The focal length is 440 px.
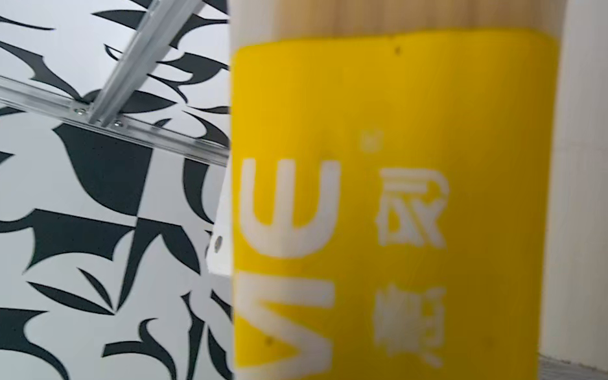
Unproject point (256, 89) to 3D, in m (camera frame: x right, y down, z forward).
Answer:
(-0.006, -0.013, 0.062)

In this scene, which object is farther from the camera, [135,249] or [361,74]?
[135,249]

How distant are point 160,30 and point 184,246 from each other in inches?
19.76

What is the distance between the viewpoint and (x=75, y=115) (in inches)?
33.16

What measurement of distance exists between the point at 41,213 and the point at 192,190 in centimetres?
24.9

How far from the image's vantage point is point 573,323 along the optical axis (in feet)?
0.373

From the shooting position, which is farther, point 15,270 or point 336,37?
point 15,270

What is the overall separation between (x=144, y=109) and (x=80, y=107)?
0.113 metres

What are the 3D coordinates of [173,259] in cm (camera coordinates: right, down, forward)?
(-24.3, 12.1, 92.3)

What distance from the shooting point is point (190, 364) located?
91.9cm

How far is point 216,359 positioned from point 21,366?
31.2cm

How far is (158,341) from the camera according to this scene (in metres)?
0.895

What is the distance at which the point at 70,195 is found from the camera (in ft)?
2.765

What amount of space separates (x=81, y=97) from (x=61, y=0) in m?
0.292

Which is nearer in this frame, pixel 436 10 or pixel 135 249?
pixel 436 10

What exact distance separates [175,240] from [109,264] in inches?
4.62

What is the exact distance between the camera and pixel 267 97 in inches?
2.41

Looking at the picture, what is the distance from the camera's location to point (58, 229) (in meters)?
0.830

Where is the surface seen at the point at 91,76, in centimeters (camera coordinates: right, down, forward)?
(-32.3, -17.1, 73.8)

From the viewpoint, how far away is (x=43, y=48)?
2.194 feet

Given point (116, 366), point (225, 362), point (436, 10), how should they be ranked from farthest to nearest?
point (225, 362) > point (116, 366) > point (436, 10)

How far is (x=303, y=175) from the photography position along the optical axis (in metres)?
0.060

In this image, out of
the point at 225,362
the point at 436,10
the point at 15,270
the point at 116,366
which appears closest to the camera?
the point at 436,10
